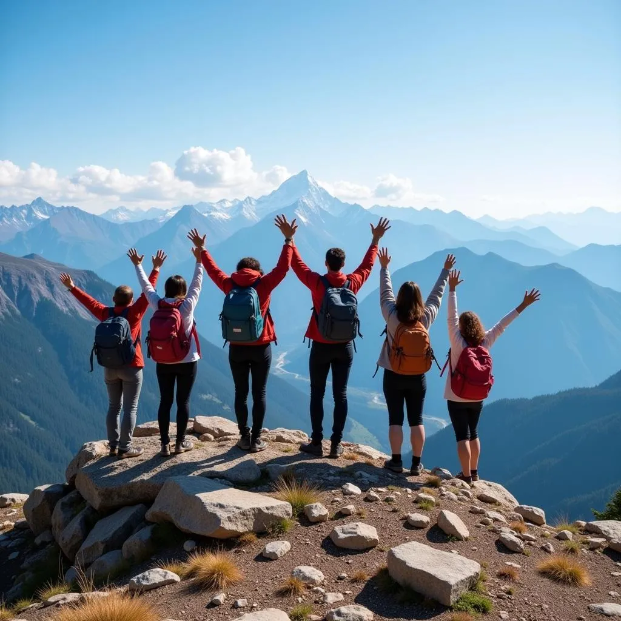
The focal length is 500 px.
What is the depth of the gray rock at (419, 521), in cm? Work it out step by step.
Edges: (406, 518), (430, 522)
Actual span ~ 40.3 cm
Apparent span = sqrt((430 - 406)**2 + (522 - 518)**2) = 24 px
Depth = focal length * actual span / apparent span = 500 * 40.3 / 24 = 839.6 cm
